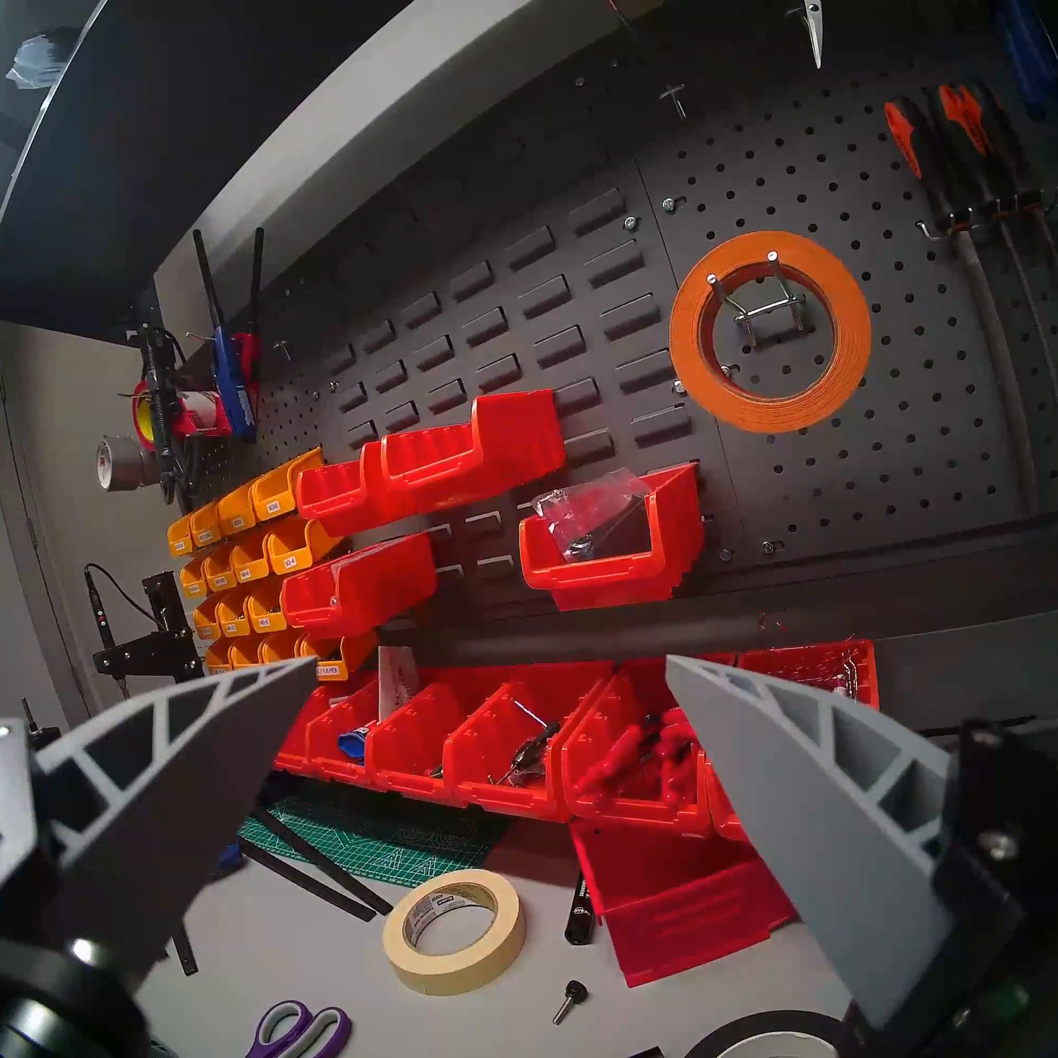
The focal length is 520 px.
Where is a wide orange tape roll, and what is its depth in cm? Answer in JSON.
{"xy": [739, 258], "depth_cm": 27.9}
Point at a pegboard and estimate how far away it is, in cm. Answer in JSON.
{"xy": [526, 258], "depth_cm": 49.1}
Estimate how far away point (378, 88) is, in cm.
66.8
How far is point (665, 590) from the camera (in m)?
0.337
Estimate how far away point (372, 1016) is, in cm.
32.3
